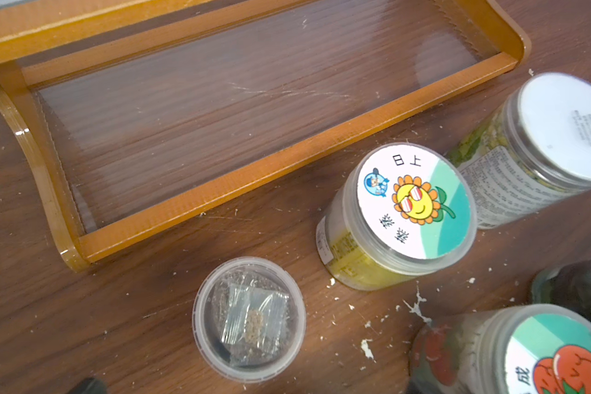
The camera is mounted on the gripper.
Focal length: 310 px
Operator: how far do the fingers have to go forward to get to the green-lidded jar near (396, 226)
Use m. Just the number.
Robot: 0.106
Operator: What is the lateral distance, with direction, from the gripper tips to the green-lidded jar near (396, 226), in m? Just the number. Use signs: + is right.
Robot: 0.091
